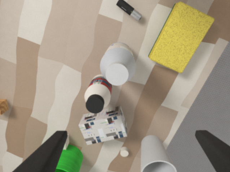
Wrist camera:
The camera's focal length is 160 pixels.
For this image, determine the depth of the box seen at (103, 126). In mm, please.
348 mm
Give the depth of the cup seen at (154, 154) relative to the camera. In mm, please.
334 mm
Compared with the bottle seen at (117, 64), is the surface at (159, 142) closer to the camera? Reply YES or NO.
NO
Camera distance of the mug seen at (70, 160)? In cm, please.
38.5 cm
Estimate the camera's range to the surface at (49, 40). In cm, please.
33.5 cm
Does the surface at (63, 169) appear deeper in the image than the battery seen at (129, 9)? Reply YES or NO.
YES
